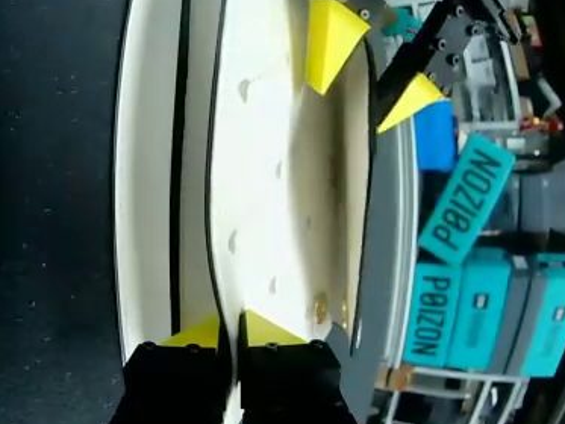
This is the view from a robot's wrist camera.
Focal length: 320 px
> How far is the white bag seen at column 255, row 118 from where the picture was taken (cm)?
Roughly 10.5 centimeters.
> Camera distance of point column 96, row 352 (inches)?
4.0 inches, roughly.
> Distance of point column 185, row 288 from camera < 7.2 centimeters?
no
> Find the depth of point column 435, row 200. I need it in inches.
Maybe 33.7 inches.
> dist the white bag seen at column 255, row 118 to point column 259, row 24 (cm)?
approx 3.5 centimeters
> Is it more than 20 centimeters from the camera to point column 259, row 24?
no
